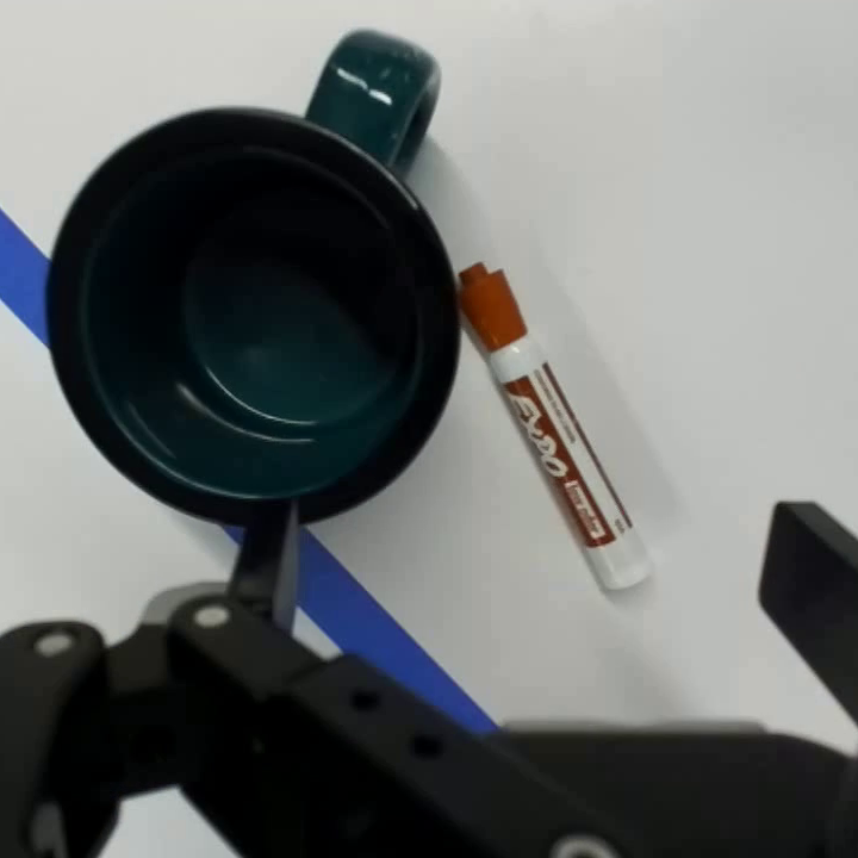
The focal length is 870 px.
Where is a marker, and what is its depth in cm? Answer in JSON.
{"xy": [592, 508], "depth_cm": 29.2}
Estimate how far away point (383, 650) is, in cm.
32.4
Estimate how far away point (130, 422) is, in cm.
22.3
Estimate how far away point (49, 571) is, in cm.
33.1
